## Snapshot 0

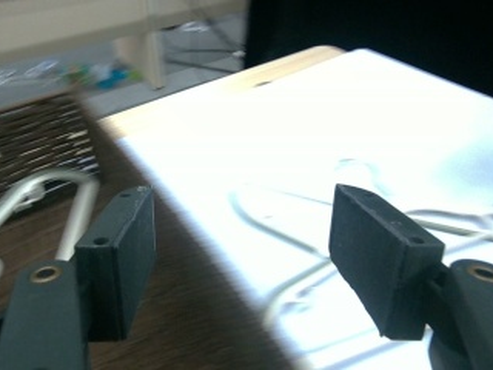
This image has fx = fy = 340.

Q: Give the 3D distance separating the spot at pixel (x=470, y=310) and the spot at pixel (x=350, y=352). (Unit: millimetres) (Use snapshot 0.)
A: It's about 252 mm.
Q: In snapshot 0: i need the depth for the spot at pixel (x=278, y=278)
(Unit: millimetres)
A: The spot at pixel (x=278, y=278) sits about 322 mm away.
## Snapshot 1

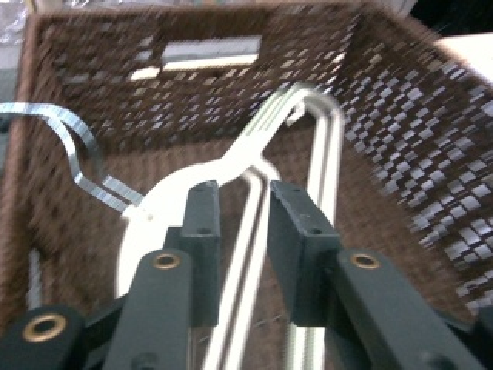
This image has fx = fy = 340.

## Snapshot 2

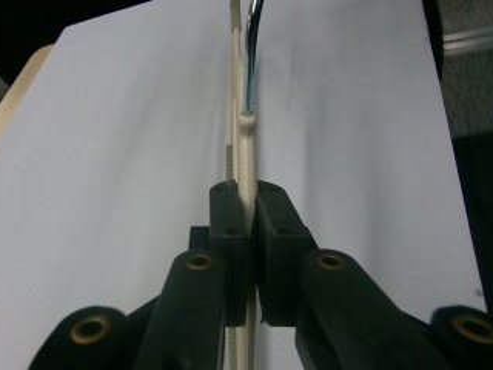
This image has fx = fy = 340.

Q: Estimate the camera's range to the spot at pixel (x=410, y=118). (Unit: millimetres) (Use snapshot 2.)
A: It's about 250 mm away.
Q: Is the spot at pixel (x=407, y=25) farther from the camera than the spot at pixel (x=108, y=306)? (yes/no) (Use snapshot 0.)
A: yes
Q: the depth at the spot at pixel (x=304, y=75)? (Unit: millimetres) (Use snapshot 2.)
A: Somewhere near 307 mm.
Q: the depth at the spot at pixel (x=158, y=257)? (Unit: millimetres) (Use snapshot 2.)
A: 251 mm, roughly.
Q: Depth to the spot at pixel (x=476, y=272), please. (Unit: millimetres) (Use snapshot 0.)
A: It's roughly 69 mm from the lens.
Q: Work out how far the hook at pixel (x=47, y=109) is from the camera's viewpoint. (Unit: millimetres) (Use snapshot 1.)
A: It's about 176 mm away.
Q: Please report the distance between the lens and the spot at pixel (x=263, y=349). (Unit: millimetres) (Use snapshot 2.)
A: Roughly 197 mm.
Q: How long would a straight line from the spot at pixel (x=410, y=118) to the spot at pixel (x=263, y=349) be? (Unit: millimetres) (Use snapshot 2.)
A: It's about 187 mm.
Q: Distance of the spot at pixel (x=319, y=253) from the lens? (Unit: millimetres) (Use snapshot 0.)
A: 346 mm.
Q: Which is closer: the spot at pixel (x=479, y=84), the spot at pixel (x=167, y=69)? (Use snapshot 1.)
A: That's the spot at pixel (x=479, y=84).
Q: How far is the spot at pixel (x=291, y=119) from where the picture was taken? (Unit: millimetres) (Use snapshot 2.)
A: 284 mm.
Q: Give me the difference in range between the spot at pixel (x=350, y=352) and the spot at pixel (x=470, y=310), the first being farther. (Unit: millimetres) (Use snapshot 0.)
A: 219 mm more distance.
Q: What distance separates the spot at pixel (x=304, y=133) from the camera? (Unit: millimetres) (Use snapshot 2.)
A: About 272 mm from the camera.
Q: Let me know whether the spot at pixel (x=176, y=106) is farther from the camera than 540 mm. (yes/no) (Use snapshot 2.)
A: no
